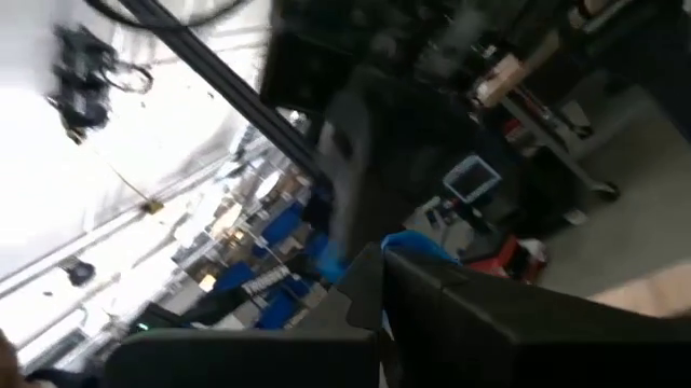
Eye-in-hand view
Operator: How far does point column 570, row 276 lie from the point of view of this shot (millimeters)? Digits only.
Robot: 1861
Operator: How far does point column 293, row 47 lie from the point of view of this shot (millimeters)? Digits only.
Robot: 171
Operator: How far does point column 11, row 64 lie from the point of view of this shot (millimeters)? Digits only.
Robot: 2052
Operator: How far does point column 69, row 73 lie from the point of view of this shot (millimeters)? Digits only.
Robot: 2261
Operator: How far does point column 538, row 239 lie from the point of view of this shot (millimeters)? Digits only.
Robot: 2316
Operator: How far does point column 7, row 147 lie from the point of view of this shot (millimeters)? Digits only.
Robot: 2335
